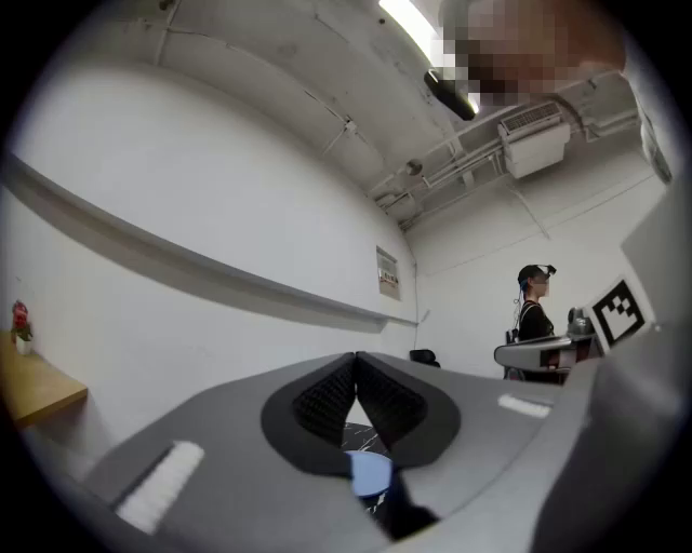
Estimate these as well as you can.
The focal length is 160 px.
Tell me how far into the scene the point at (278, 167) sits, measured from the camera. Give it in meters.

About 1.078 m

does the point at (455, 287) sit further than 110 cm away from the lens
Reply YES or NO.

YES

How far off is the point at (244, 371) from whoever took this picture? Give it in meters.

About 0.673 m

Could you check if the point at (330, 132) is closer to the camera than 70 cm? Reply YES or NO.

NO

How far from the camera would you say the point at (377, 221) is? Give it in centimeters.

About 200.9 cm

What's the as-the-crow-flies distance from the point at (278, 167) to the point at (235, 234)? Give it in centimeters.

About 72.6 cm

